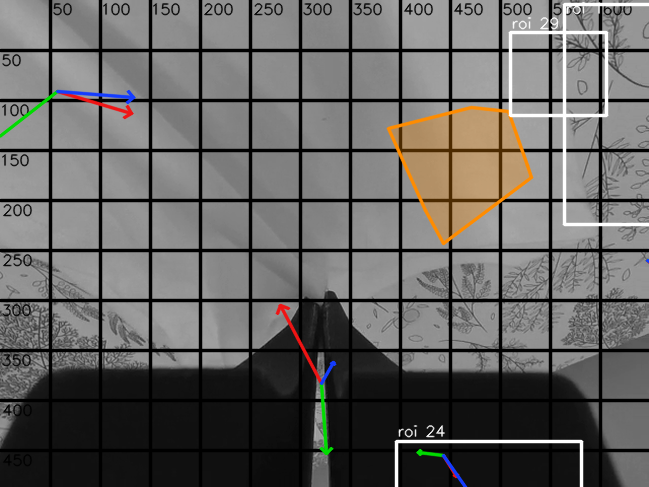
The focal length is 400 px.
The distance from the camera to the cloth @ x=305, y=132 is 0.170 metres.
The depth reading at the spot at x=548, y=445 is 0.030 metres.
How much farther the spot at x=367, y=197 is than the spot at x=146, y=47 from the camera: 0.045 metres.
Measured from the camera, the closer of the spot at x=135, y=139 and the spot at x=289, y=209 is the spot at x=135, y=139.
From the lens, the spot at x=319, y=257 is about 0.203 metres away.
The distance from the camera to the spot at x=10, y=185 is 0.165 metres.
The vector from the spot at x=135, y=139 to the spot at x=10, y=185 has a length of 0.058 metres.
